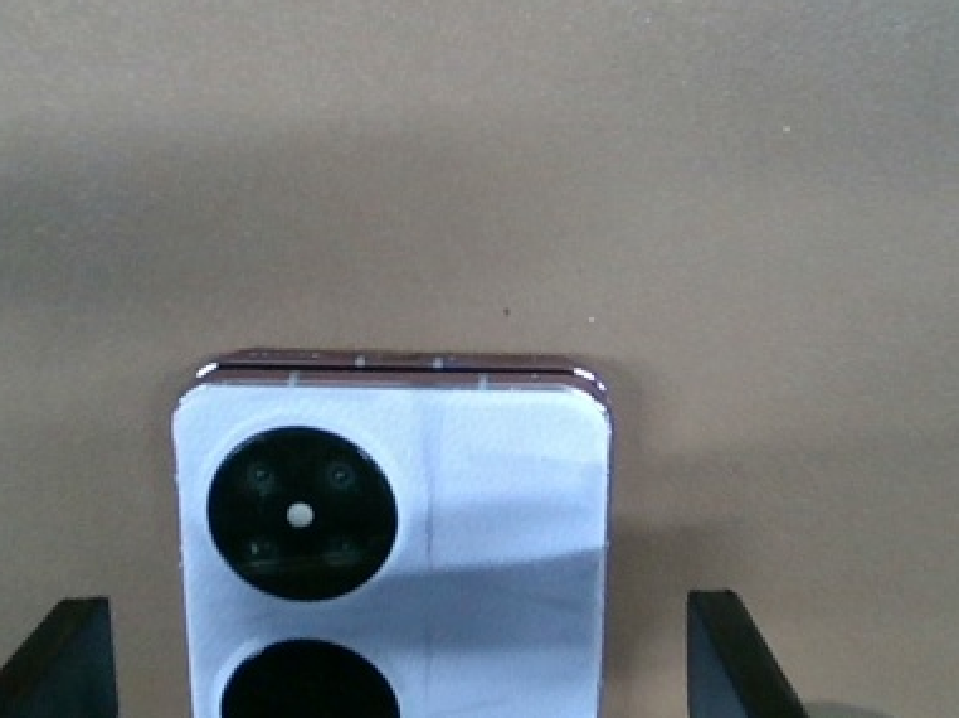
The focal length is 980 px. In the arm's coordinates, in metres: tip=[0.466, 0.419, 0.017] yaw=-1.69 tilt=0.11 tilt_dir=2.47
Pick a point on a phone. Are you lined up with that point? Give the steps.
Phone: pixel (396, 527)
Where the gripper would land: (402, 609)
Error right in the picture ≈ -0.001 m
Error up in the picture ≈ 0.016 m
Picture right, in the arm's axes = (cos(yaw), sin(yaw)) = (cos(-1.69), sin(-1.69)) = (-0.119, -0.993)
Picture up, in the arm's axes = (-sin(yaw), cos(yaw)) = (0.993, -0.119)
Move = error right * picture right + error up * picture up = -0.001 * (-0.119, -0.993) + 0.016 * (0.993, -0.119) = (0.016, -0.001) m
Target = tip + move = (0.466, 0.419) + (0.016, -0.001) = (0.482, 0.418) m
Distance to move = sqrt(0.016^2 + (-0.001)^2) = 0.016 m
Lined up (within 0.02 m)? 0.016 < 0.02, so yes
